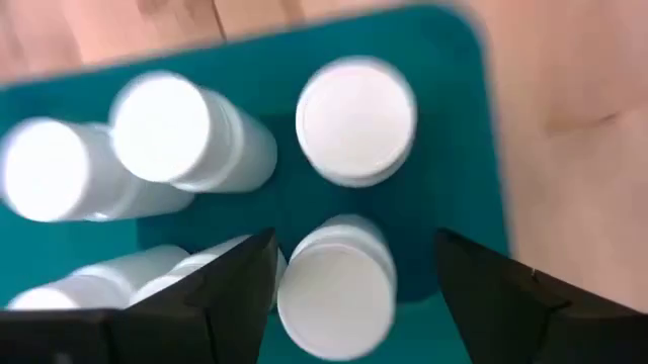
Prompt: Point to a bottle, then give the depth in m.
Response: [339, 288], 0.104 m

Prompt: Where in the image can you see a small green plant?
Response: no small green plant in this image

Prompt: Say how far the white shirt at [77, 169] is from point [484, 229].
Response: not in the image

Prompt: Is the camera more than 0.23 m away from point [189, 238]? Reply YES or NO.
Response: NO

